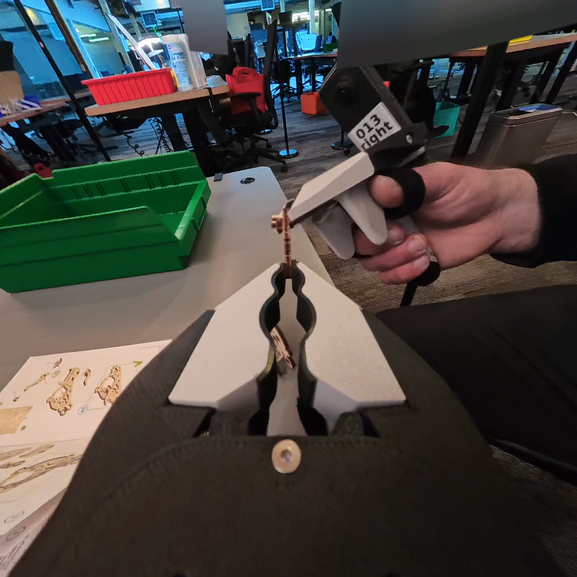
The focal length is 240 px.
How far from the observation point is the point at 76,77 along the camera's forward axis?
473.9 centimetres

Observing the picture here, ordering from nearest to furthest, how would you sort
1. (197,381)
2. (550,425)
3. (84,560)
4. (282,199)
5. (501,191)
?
1. (84,560)
2. (197,381)
3. (501,191)
4. (550,425)
5. (282,199)

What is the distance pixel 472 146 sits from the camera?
2.377 metres

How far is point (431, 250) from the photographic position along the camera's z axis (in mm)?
214

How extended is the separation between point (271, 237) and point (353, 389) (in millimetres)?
336

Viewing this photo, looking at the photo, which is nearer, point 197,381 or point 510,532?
point 510,532

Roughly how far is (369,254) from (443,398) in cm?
16.3

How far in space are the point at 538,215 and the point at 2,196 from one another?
66.1 centimetres

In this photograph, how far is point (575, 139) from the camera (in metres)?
2.217

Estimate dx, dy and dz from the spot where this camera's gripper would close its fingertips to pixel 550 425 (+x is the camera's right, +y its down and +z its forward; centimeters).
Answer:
(27.1, 15.7, 9.9)

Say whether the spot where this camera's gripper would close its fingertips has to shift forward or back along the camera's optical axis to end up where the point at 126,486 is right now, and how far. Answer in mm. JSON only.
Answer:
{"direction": "back", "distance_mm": 107}

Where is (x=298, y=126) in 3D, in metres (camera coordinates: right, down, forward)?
(0.153, -2.539, 3.791)

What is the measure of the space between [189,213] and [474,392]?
445mm

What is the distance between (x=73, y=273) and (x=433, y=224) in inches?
17.32

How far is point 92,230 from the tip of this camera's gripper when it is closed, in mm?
270

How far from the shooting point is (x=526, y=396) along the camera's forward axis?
263mm

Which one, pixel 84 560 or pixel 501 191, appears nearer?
pixel 84 560

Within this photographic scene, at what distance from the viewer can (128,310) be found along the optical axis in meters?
0.302

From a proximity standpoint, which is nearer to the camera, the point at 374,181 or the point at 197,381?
the point at 197,381

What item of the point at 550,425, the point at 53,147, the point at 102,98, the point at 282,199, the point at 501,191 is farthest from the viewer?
the point at 53,147

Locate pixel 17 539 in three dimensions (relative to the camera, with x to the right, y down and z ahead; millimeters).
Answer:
(-123, 114, 110)

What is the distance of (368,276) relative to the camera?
49.32 inches

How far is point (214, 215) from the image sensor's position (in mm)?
459

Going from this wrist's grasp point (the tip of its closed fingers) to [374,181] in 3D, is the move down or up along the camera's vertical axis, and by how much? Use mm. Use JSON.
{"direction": "up", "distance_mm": 54}

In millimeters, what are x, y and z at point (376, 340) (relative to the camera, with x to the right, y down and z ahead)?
(29, 17, 81)

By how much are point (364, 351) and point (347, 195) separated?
0.107 metres

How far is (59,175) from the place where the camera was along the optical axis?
0.424 meters
